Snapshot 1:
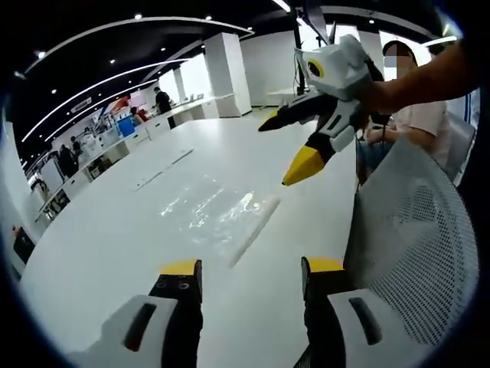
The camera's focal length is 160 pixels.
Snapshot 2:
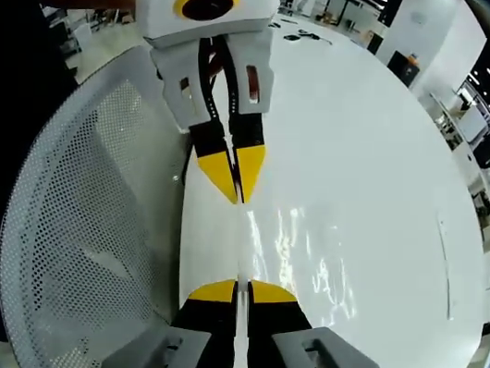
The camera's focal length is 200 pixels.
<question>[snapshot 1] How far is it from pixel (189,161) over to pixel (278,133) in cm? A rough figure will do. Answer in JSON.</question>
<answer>{"answer_cm": 36}</answer>
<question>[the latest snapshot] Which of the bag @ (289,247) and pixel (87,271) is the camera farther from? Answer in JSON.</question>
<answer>{"answer": "bag @ (289,247)"}</answer>
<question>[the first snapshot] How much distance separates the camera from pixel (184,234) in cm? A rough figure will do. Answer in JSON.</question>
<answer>{"answer_cm": 29}</answer>
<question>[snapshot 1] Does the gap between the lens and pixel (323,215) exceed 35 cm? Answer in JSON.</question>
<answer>{"answer": false}</answer>
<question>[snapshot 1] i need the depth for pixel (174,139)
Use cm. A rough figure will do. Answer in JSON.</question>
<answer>{"answer_cm": 88}</answer>
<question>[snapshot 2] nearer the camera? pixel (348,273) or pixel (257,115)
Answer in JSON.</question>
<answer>{"answer": "pixel (257,115)"}</answer>
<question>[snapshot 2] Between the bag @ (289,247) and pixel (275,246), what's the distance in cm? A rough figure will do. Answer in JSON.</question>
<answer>{"answer_cm": 2}</answer>
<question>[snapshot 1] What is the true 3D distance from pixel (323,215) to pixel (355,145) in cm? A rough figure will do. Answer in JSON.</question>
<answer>{"answer_cm": 36}</answer>
